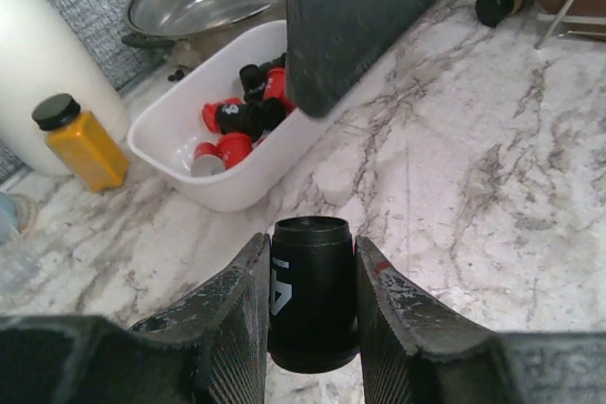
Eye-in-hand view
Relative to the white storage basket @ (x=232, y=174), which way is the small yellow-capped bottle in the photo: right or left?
left

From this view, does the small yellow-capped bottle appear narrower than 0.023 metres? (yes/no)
no

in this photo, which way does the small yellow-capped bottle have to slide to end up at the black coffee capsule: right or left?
right

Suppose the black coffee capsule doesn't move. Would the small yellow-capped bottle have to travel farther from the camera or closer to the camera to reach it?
closer

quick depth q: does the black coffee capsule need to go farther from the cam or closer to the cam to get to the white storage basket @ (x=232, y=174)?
farther

